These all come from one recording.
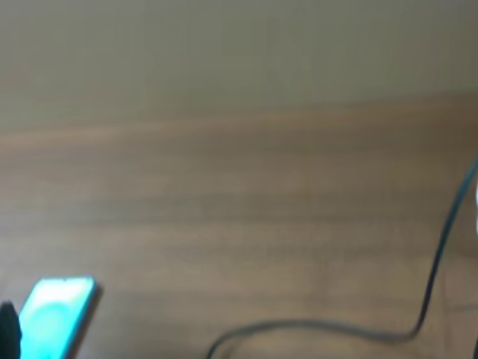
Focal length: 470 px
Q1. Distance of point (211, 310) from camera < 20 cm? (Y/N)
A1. N.

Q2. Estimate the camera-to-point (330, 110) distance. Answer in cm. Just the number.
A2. 66.5

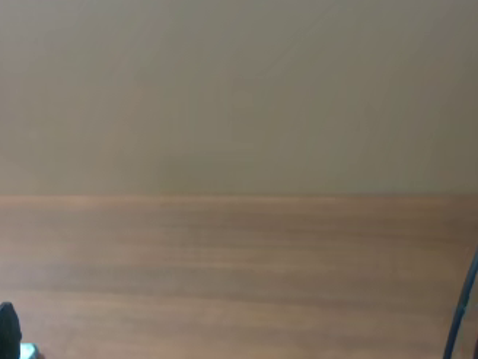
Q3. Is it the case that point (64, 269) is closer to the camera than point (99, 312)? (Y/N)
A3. N.

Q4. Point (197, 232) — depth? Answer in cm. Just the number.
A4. 58.2

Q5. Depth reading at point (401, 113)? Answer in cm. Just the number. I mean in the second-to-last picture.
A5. 62.7

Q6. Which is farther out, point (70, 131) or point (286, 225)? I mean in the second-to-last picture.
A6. point (70, 131)

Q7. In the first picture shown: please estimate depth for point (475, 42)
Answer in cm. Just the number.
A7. 59.4

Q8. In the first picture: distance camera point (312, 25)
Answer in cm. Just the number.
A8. 61.1

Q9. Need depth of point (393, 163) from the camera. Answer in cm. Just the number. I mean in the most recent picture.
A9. 61.5

